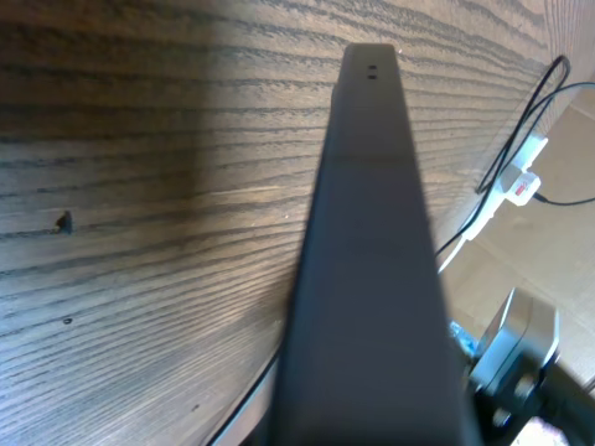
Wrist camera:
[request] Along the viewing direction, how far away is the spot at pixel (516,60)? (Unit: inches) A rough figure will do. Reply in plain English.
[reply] It's roughly 10 inches from the lens.
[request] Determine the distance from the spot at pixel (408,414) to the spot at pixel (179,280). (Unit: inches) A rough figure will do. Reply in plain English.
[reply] Somewhere around 4 inches.
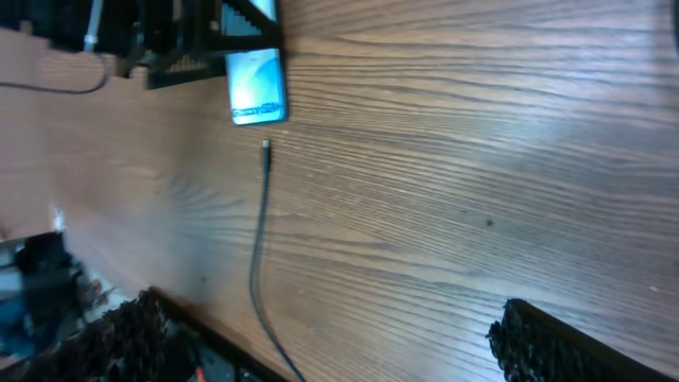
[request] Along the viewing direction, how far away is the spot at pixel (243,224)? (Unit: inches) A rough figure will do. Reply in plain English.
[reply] It's roughly 15 inches from the lens.
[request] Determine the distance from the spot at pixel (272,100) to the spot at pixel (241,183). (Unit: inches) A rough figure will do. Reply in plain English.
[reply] Somewhere around 4 inches.
